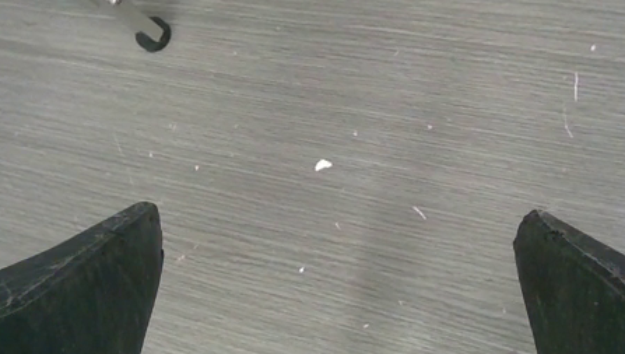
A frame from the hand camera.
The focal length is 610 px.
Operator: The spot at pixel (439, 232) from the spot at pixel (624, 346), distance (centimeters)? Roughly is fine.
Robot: 25 cm.
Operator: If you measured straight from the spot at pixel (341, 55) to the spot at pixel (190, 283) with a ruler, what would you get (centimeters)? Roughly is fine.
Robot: 17 cm.
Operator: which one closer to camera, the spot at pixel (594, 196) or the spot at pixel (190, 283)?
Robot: The spot at pixel (594, 196).
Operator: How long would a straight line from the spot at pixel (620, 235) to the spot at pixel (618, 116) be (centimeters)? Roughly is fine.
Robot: 7 cm.
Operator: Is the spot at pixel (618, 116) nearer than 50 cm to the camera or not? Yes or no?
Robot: Yes.
